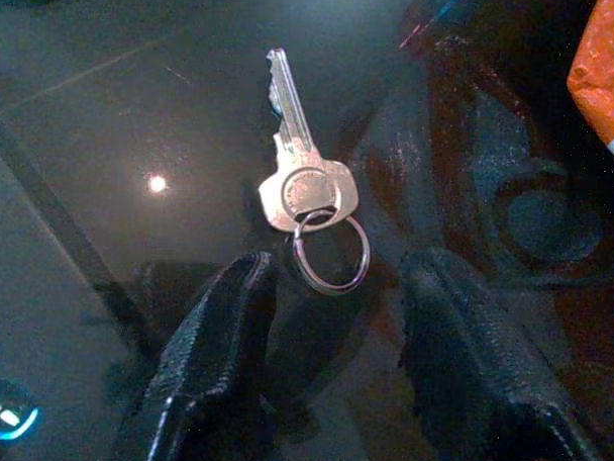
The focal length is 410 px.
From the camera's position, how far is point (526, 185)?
153 millimetres

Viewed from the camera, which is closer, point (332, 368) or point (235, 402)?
point (235, 402)

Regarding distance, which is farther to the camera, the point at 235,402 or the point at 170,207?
the point at 170,207

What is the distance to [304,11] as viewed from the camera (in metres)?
0.139

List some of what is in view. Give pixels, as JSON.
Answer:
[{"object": "split ring", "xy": [330, 252]}]

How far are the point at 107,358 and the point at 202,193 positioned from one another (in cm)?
5.0

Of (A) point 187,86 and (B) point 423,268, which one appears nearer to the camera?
(B) point 423,268

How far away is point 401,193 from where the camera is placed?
0.138m

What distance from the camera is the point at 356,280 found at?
129 mm

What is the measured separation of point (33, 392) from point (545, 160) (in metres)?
0.180

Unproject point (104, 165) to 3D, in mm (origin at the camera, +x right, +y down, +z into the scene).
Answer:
(-56, -18, 113)

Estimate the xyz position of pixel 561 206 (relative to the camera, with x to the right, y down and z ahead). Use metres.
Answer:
(0.097, -0.009, 0.156)

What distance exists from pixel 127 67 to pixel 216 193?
45 mm

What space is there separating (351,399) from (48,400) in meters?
0.079

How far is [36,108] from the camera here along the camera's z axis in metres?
0.110

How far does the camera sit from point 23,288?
0.101m

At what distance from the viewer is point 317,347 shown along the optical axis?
123 mm

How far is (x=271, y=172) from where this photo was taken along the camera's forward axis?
12.6cm
